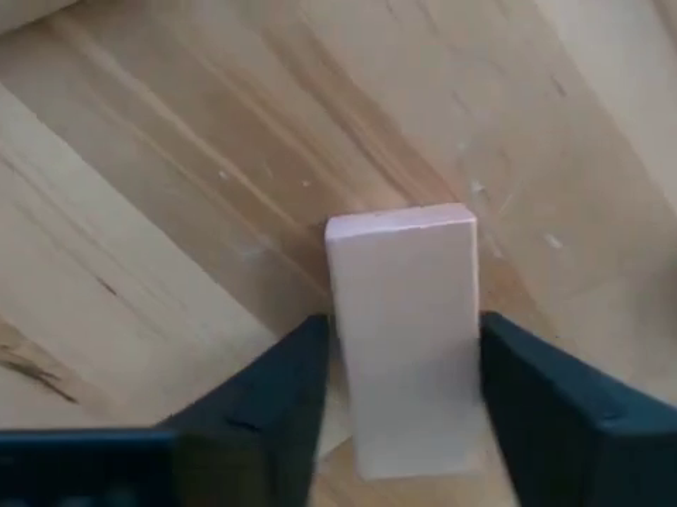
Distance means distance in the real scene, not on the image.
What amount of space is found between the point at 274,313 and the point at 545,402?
0.06 meters

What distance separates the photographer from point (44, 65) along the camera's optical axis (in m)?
0.09

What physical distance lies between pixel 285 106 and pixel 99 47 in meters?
0.04

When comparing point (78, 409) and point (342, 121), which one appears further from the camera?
point (78, 409)

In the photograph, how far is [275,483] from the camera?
0.06 m

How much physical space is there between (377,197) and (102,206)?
0.189ft

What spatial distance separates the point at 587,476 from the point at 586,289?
53mm

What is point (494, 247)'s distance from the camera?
0.10m

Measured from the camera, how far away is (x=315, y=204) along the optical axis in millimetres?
97

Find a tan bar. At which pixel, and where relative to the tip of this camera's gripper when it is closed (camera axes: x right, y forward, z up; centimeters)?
(405, 331), offset (-0.2, -1.8, 0.3)

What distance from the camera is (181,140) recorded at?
93 mm

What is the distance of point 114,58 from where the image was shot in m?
0.09

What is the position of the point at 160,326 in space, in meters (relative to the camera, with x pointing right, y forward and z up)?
(-0.041, 0.107, -0.017)

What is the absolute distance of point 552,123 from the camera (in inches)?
3.53

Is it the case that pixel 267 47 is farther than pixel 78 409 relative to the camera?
No

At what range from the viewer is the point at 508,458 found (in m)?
0.09

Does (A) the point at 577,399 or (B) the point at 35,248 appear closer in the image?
(A) the point at 577,399

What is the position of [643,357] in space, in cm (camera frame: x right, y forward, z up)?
(7.5, 10.8, -2.5)
